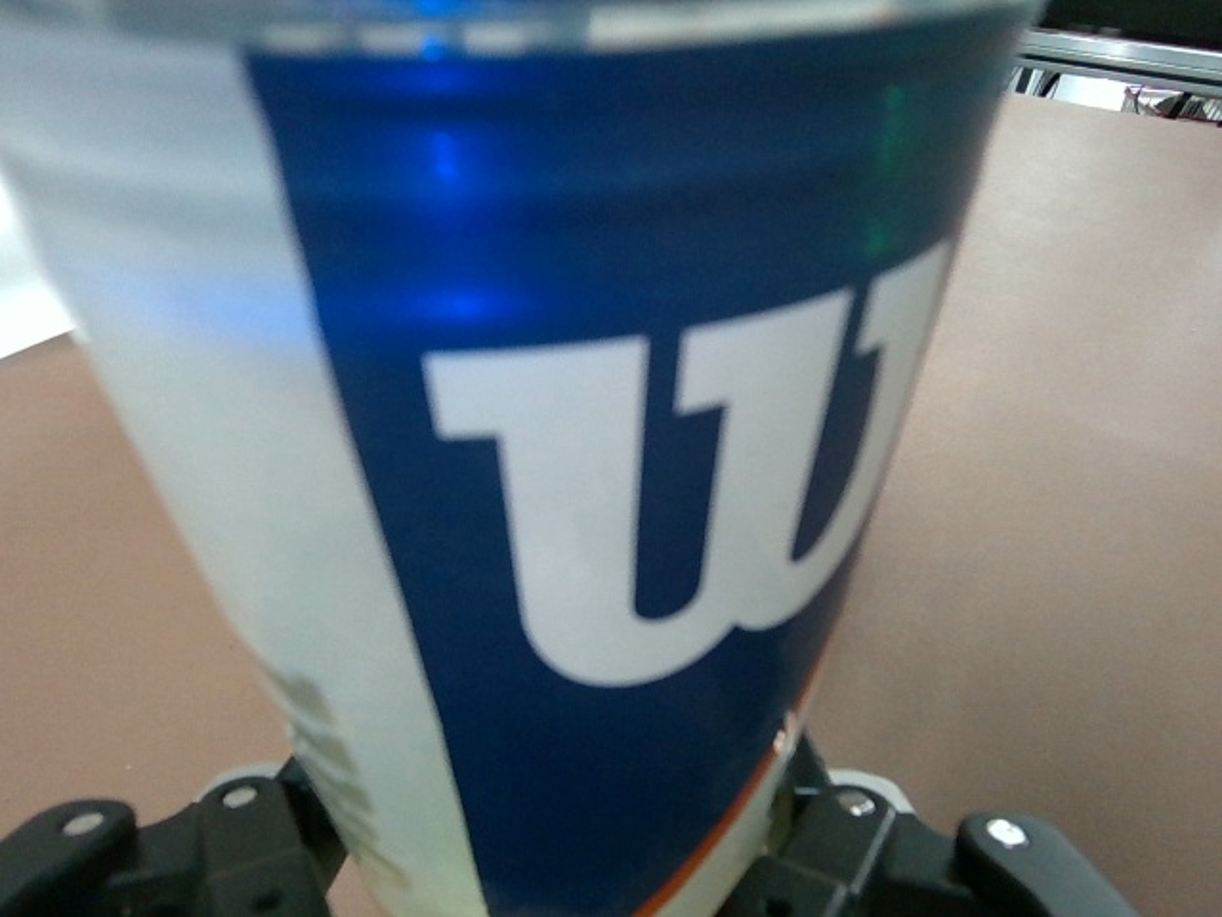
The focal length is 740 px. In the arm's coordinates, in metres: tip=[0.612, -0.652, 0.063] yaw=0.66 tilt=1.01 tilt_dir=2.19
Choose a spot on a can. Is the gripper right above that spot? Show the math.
Can: pixel (556, 461)
Where the gripper would land: (569, 872)
Gap right in the picture ≈ -0.001 m
Gap up in the picture ≈ -0.044 m (as if seen from straight overhead; perspective puts the point's pixel above the landing spot)
Picture right, in the arm's axes = (cos(yaw), sin(yaw)) = (cos(0.66), sin(0.66)) = (0.790, 0.613)
Picture up, in the arm's axes = (-sin(yaw), cos(yaw)) = (-0.613, 0.790)
Move = gap right × picture right + gap up × picture up = -0.001 × (0.790, 0.613) + (-0.044) × (-0.613, 0.790) = (0.026, -0.035) m
Target = tip + move = (0.612, -0.652) + (0.026, -0.035) = (0.638, -0.687) m
Length of the move = √(0.026² + (-0.035)²) = 0.044 m
Lined up (within 0.02 m)? 0.044 ≥ 0.02, so no
